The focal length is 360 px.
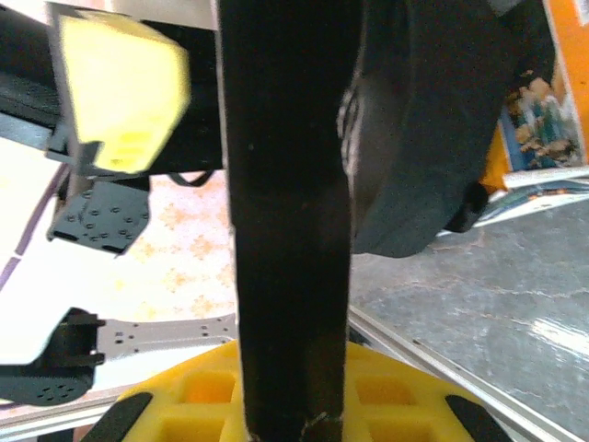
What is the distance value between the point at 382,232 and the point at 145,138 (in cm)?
23.1

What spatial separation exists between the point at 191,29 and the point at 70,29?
0.269 feet

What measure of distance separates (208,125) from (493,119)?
0.216 meters

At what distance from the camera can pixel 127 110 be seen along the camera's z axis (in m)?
0.106

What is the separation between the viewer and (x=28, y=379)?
364 millimetres

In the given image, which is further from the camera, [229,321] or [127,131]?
[229,321]

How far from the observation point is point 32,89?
198 mm

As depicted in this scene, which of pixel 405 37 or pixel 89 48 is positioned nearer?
pixel 89 48

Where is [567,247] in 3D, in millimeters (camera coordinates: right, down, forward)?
(195, 21, 258)

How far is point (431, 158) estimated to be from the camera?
264 mm

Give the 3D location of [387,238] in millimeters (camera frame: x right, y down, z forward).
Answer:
(81, 18, 325)

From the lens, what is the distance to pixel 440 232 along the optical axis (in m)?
0.368

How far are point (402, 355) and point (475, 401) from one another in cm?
40.3

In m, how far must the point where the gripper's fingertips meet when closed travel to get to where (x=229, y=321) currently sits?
0.450

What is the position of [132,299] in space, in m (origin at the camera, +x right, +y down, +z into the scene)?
(-0.347, 0.171, 0.750)

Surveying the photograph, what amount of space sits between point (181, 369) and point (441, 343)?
361mm

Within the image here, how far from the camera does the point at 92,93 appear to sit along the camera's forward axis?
10.4 cm

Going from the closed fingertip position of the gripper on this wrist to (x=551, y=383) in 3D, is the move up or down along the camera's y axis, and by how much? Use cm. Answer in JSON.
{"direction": "down", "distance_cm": 9.1}

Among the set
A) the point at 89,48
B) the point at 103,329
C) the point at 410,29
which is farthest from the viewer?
the point at 103,329

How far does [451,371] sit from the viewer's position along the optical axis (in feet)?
1.171

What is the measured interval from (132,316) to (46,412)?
223 millimetres

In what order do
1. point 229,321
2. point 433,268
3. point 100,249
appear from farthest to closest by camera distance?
point 229,321, point 433,268, point 100,249

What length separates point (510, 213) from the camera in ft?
0.960

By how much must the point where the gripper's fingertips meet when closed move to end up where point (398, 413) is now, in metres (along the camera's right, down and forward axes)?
(0.016, -0.003, -0.035)

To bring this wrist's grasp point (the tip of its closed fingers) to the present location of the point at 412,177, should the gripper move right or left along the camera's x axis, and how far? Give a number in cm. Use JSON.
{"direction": "right", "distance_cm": 8.5}

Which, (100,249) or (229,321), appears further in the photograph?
(229,321)

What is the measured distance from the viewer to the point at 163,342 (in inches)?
17.74
